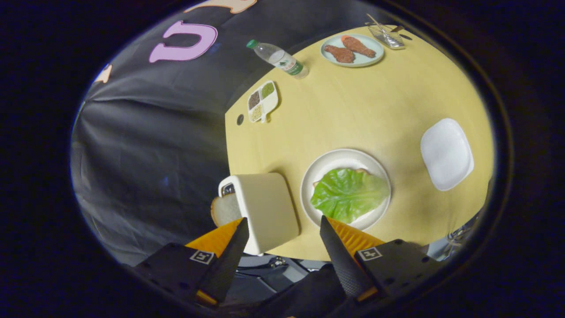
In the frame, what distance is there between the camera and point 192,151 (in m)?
0.705

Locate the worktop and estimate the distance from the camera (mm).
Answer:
(352, 106), 308 mm

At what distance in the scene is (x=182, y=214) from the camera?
59.8cm

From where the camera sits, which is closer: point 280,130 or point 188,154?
point 280,130

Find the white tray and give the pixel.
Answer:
(446, 153)

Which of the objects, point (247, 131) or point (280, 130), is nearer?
point (280, 130)

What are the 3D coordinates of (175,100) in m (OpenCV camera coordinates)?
(-0.626, -0.421, 0.557)

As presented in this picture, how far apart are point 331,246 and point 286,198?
11.22 inches

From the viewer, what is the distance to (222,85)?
0.616m

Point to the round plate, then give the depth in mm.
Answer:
(340, 157), 314 mm

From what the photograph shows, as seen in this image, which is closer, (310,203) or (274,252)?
(310,203)

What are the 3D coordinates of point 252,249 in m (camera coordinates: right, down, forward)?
(-0.076, 0.216, 0.263)

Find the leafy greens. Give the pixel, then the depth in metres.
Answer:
(348, 194), 0.296 metres

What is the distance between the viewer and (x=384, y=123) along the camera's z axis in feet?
0.851

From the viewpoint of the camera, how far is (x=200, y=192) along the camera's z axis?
70.5cm

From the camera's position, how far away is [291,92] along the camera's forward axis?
435mm

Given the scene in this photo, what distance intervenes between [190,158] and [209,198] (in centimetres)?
28.7

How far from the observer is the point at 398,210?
23.1 cm

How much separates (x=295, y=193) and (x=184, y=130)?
74.9 centimetres

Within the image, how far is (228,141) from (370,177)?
646 millimetres

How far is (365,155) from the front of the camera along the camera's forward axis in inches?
10.49

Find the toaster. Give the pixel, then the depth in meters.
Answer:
(264, 211), 0.312 meters
